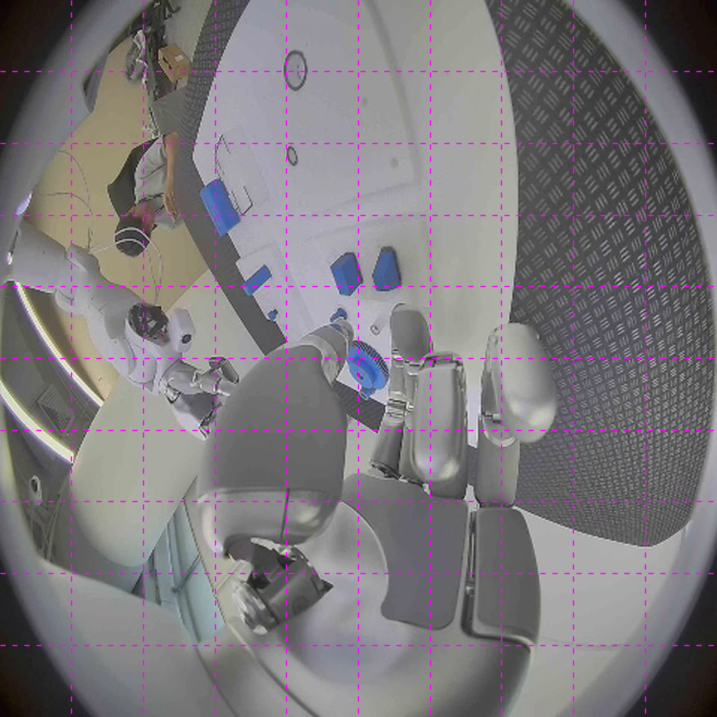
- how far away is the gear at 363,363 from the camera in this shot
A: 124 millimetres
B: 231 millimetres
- B
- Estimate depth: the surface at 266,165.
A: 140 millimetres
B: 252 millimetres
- A
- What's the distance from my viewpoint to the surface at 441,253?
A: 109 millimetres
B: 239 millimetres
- A
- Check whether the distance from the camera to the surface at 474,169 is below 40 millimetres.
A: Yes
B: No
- B
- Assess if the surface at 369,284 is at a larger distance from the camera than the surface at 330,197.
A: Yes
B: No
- A
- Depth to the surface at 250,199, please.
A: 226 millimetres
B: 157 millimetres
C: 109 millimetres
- B
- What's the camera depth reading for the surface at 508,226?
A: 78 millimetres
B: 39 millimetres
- A
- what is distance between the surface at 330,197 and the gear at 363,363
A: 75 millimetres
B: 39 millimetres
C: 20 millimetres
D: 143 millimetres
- D
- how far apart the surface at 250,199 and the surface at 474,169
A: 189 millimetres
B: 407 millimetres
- A
